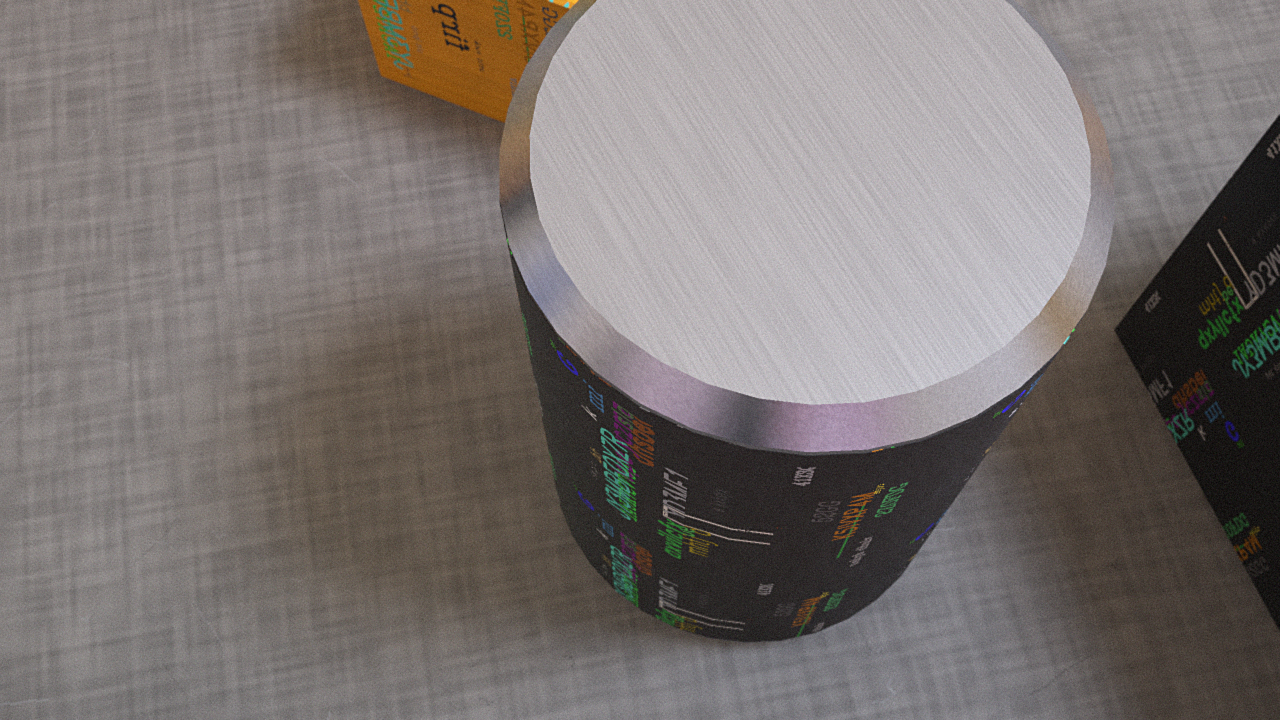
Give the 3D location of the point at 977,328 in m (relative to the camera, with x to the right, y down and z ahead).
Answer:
(0.037, -0.003, 0.147)

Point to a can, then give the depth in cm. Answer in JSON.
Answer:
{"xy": [790, 282], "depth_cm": 14.9}

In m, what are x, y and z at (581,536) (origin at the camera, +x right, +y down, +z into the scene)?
(-0.010, 0.031, 0.234)

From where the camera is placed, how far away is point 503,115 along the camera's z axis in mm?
285

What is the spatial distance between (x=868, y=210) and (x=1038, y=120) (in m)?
0.024

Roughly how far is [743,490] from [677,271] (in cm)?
2.9

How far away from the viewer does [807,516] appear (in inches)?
6.60

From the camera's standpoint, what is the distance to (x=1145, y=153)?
28.5cm

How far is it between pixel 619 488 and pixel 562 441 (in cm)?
1.4

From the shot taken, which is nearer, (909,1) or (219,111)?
(909,1)

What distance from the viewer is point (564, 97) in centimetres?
15.9

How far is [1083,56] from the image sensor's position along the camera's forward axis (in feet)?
0.967

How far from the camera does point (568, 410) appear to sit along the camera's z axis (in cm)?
17.3

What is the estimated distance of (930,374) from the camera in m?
0.145

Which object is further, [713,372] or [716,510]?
[716,510]

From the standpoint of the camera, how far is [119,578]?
0.248 meters

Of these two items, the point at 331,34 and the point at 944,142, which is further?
the point at 331,34

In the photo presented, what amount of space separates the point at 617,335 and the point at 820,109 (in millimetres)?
38
